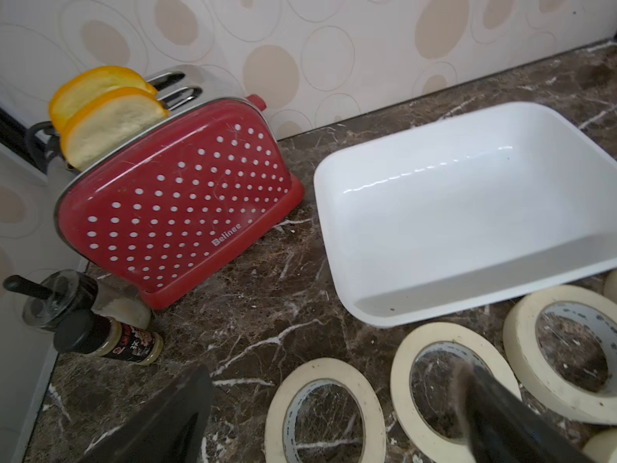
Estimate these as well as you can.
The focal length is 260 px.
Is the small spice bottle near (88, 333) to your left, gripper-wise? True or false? true
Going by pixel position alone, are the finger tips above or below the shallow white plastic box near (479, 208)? The finger tips appear below the shallow white plastic box near (479, 208) in the photo.
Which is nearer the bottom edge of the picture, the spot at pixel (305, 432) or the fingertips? The spot at pixel (305, 432) is closer to the bottom edge than the fingertips.
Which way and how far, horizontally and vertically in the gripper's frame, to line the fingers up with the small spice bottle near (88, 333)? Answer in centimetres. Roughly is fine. Go 25 cm left and 12 cm down.
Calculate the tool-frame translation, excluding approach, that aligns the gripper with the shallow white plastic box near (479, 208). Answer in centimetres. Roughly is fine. It's 21 cm right and 5 cm down.
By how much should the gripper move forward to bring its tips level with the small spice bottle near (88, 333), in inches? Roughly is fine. 5 in in the pointing direction.
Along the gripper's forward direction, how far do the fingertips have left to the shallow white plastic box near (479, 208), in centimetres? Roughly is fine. Approximately 29 cm.
